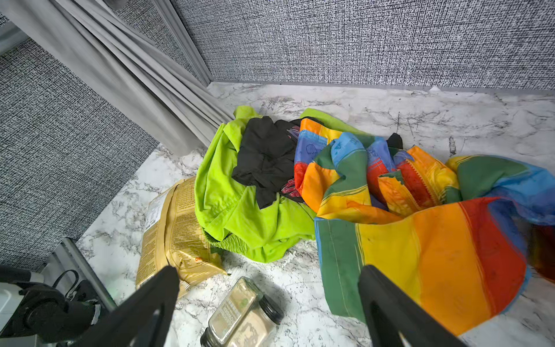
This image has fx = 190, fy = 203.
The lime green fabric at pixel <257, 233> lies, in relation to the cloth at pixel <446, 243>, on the left side of it in the image.
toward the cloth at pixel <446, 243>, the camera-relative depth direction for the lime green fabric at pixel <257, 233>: closer
